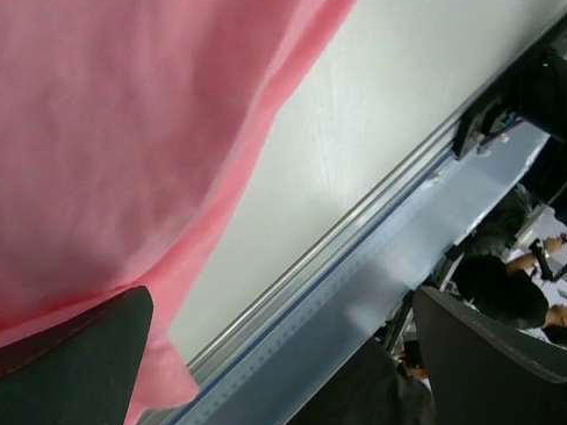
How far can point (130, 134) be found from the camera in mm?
131

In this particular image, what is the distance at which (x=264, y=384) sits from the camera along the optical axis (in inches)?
19.69

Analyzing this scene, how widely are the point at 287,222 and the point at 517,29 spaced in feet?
0.823

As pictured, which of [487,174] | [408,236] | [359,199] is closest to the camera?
[359,199]

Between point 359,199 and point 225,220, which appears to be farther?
point 359,199

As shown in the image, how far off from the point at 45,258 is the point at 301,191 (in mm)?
158

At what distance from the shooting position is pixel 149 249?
0.151m

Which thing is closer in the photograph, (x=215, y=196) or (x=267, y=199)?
(x=215, y=196)

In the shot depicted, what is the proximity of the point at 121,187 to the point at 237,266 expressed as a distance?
140mm

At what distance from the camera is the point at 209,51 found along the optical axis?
132 millimetres

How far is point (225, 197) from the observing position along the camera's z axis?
0.626ft

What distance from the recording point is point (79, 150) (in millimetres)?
121

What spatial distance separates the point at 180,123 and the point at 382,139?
196 millimetres

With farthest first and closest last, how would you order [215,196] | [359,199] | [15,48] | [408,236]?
[408,236], [359,199], [215,196], [15,48]

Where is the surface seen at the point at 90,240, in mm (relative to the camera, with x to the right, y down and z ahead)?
(-58, 9, 137)

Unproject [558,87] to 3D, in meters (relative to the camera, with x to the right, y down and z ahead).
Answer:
(0.250, -0.113, 0.418)

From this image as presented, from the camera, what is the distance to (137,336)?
135mm

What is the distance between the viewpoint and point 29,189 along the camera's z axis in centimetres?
11.6

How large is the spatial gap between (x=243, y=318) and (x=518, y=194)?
8.836 feet

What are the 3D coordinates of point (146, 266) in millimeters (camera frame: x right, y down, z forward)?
(-48, 19, 159)

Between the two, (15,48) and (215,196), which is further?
(215,196)

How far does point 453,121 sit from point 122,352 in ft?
1.148

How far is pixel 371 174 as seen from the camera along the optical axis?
1.096ft
